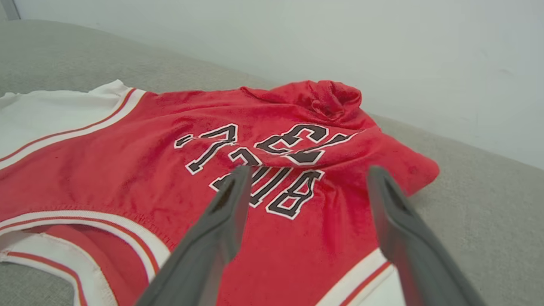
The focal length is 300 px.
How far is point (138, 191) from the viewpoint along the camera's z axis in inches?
10.10

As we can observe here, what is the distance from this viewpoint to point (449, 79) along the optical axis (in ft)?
1.604

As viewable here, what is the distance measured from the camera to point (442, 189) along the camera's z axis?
0.296 meters

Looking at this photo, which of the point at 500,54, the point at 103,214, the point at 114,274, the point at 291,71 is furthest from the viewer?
the point at 291,71

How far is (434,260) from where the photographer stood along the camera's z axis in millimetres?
66

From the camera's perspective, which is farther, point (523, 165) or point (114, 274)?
point (523, 165)

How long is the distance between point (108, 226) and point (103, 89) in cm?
20.3

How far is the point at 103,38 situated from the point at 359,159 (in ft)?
1.727

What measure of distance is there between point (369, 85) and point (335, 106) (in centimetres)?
25.4

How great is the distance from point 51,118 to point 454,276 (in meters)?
0.386

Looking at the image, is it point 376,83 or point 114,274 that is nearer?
point 114,274

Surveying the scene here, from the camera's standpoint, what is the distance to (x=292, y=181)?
0.905ft

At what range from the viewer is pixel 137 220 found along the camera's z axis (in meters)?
0.238

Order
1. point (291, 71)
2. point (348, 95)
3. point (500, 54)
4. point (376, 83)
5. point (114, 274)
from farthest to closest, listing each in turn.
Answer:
point (291, 71) > point (376, 83) > point (500, 54) > point (348, 95) > point (114, 274)

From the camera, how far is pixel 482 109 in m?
0.488

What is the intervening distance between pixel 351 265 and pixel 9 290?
0.234 metres

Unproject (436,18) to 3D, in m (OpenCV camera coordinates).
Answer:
(0.269, -0.222, 0.451)

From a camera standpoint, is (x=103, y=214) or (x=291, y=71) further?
(x=291, y=71)

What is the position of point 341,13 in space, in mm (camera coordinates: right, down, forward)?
(125, -251, 515)

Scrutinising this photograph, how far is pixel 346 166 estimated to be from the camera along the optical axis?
0.247 metres

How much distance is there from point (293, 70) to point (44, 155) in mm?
456

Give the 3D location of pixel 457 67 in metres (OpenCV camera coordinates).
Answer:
(0.322, -0.149, 0.473)

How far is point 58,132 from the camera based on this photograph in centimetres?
30.6
